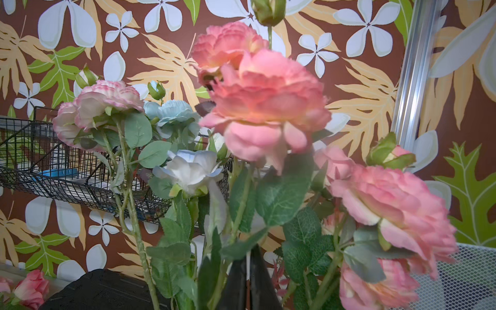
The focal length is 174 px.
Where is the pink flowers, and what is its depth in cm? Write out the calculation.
Location: (265, 107)
Edge pixels: (228, 148), (300, 65)
Size in the image = sqrt((300 - 228)^2 + (148 - 65)^2) = 110 px
True size: about 4.7 cm
Distance from the camera = focal length * true size / size in the image = 174 * 4.7 / 110 = 7.4 cm
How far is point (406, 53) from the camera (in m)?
0.392
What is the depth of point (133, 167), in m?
0.207
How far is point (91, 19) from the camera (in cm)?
46.6
